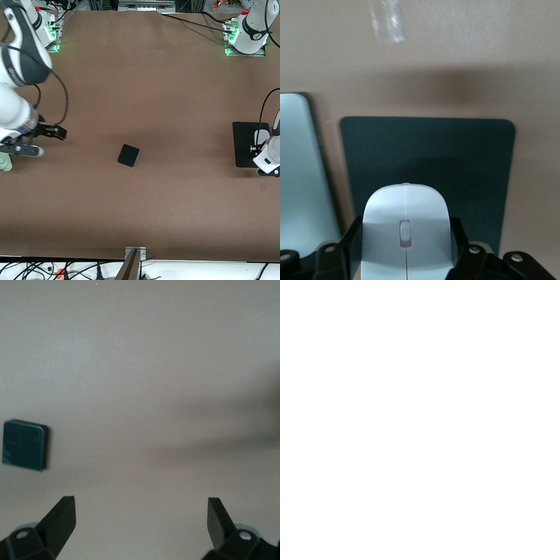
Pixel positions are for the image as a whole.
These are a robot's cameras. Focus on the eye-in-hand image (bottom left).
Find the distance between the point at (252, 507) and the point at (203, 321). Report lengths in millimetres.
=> 328 mm.
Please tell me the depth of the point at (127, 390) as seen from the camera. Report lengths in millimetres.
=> 380 mm.
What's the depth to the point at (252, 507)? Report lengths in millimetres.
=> 384 mm.
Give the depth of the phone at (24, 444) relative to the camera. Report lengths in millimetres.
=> 407 mm.
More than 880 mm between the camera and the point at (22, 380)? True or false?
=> False.
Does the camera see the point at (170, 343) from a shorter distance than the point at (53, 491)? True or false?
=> True.
